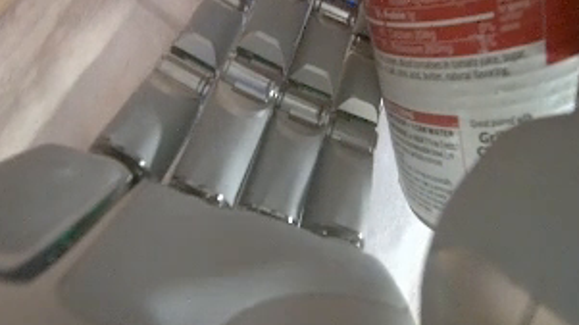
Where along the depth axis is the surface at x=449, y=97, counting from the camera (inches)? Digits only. 4.1
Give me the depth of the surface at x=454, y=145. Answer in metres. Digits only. 0.110
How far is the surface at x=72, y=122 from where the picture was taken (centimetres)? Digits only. 45.2
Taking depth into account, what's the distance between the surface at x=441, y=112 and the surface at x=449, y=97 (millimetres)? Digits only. 5
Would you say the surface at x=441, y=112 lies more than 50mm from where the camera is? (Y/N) Y
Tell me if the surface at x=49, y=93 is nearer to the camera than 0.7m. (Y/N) Y
